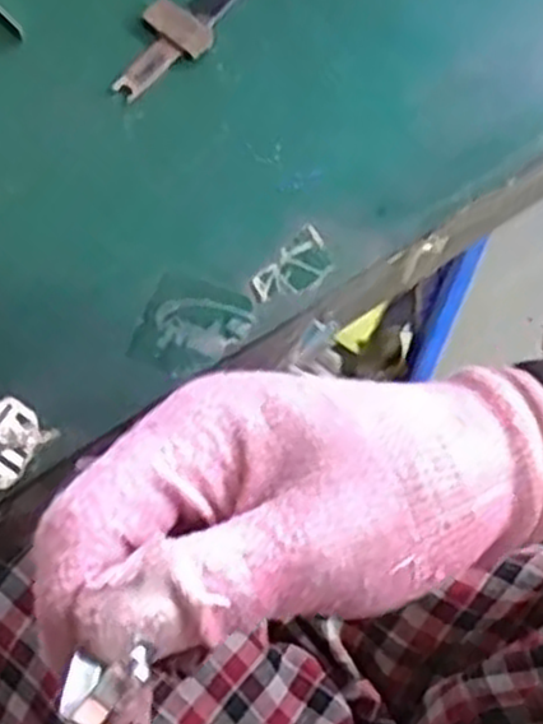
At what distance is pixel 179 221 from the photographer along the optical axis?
32.3 cm

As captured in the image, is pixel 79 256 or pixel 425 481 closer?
pixel 425 481

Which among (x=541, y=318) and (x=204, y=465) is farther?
(x=541, y=318)

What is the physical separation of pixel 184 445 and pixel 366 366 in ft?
2.26

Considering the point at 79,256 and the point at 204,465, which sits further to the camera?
the point at 79,256

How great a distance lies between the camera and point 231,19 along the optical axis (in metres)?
0.35

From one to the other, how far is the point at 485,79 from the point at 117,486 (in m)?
0.21

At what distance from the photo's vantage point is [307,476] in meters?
0.23

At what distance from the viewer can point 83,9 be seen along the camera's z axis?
0.35 metres

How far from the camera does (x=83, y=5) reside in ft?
1.14

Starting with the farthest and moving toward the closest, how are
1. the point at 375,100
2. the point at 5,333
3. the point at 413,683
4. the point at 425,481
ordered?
the point at 413,683, the point at 375,100, the point at 5,333, the point at 425,481

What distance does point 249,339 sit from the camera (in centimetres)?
31.2

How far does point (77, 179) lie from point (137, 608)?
16.8cm

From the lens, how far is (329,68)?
13.56 inches

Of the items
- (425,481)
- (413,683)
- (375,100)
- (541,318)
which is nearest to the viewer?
(425,481)

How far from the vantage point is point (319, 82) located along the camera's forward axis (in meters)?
0.34

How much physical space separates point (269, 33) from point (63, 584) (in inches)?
8.50

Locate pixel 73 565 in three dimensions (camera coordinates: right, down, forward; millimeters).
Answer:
(-46, 47, 216)

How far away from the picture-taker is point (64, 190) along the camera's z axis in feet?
1.07

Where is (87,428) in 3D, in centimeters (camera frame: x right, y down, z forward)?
(-5.7, 2.1, 29.7)

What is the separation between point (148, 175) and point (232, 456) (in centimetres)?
13.3

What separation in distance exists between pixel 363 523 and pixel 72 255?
0.15 metres

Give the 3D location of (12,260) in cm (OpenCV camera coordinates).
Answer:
(-8.5, -3.3, 31.7)
